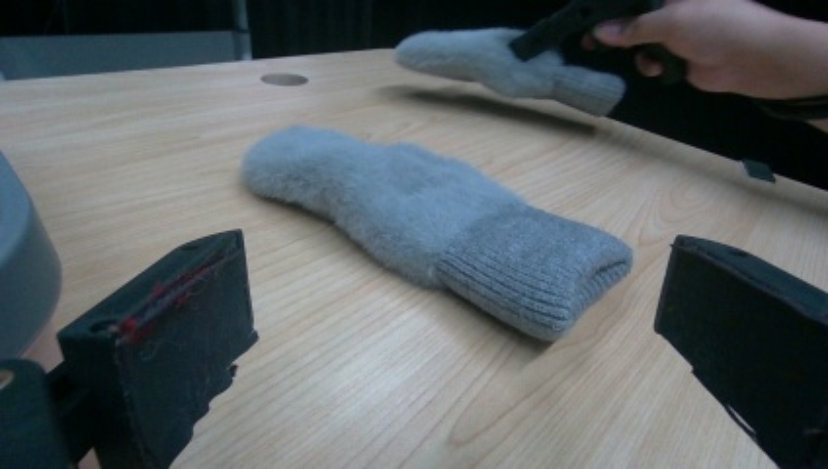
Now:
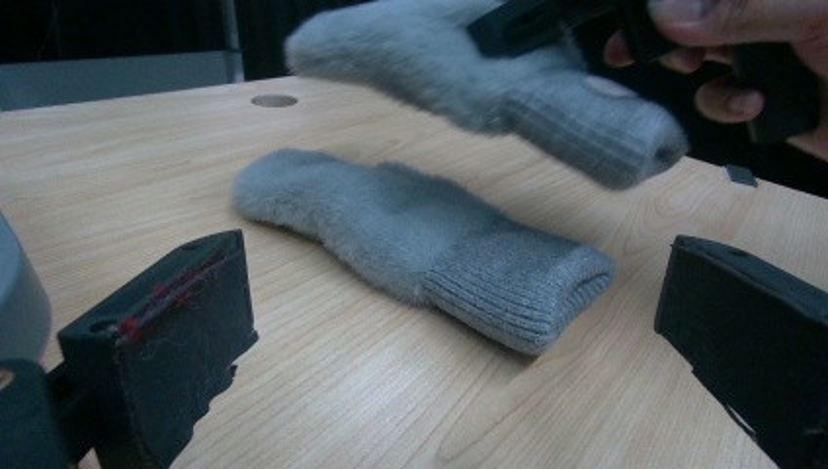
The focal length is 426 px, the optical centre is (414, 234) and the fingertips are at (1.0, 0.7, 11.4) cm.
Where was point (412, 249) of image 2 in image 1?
[427, 230]
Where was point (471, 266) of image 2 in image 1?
[487, 249]
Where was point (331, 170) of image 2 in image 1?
[343, 149]
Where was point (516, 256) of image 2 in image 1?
[534, 241]
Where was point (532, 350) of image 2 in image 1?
[548, 336]
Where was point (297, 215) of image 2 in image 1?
[309, 192]
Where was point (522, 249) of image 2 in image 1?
[540, 233]
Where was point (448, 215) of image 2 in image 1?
[463, 197]
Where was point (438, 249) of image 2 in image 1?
[453, 230]
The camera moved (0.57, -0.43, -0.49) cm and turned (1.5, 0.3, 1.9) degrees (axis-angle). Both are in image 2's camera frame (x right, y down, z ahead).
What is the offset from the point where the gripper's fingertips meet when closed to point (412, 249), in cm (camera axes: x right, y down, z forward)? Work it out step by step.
Same point in image 1: (427, 230)
Lens distortion: small, but the shift is too small to rely on once the turn is undone
Depth by eye: about 21.0 cm
Right of the camera = (x - centre x) * depth / focal length = (412 - 414) * 21.0 / 426 = -0.1 cm
Down from the camera = (y - centre y) * depth / focal length = (249 - 234) * 21.0 / 426 = 0.7 cm
From the fingertips = (right, down, depth) - fingertips = (-0.1, 0.7, 21.0) - (1.0, 0.7, 11.4) = (-1.1, 0.0, 9.6) cm
Between the fingers? no
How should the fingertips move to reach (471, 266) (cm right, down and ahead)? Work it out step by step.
Same point in image 1: (487, 249)
Lens distortion: small
With the camera's turn undone = (487, 249) rotated by (-1.5, -0.3, -1.9) degrees = (485, 258)
Disparity in x = 485 - 471 = 14 px
Pixels from centre = 485 - 414 = 71 px
Depth = (focal length * move right - pixels from centre * move ahead) / disparity = (426 * 0.57 - 71 * (-0.49)) / 14 = (242.82 - (-34.79)) / 14 = 277.61 / 14 = 19.8 cm
Right of the camera = (x - centre x) * depth / focal length = (471 - 414) * 19.8 / 426 = 2.6 cm
Down from the camera = (y - centre y) * depth / focal length = (266 - 234) * 19.8 / 426 = 1.5 cm
From the fingertips = (right, down, depth) - fingertips = (2.6, 1.5, 19.8) - (1.0, 0.7, 11.4) = (1.6, 0.8, 8.4) cm
Between the fingers? no
